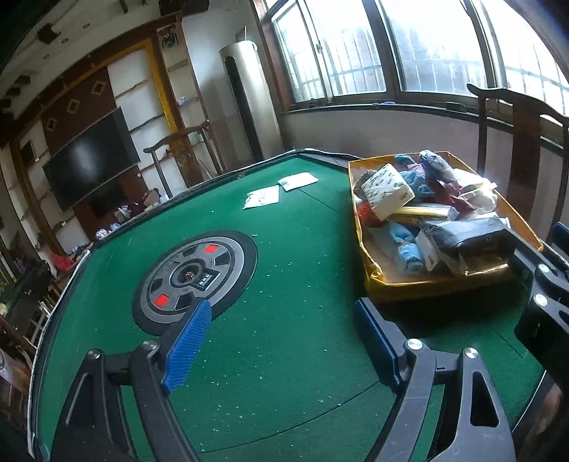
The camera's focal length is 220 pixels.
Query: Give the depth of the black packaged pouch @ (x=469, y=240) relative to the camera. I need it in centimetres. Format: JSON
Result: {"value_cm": 13.3}
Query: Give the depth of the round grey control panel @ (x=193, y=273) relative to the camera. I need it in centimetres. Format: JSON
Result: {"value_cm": 30.9}
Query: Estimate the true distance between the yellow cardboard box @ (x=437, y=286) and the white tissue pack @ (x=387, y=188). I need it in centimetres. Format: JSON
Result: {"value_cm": 12.5}
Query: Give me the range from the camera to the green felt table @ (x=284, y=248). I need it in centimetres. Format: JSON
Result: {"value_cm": 30.8}
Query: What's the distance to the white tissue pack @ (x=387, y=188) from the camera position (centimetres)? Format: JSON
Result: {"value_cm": 22.5}
